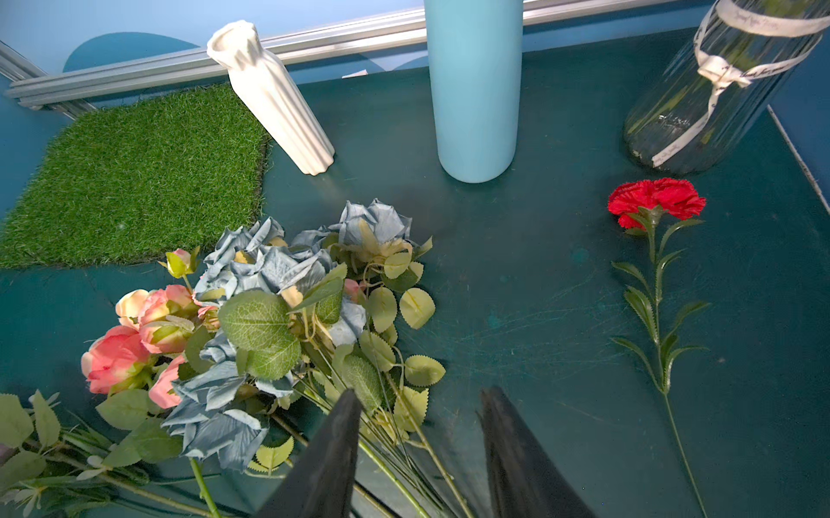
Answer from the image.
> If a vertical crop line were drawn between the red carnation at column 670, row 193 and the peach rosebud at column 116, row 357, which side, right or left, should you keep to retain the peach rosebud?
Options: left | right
left
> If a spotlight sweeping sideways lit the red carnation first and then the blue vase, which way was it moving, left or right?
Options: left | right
left
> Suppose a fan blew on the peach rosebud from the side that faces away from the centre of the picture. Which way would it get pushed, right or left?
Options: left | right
right
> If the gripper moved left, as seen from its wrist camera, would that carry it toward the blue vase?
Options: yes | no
no
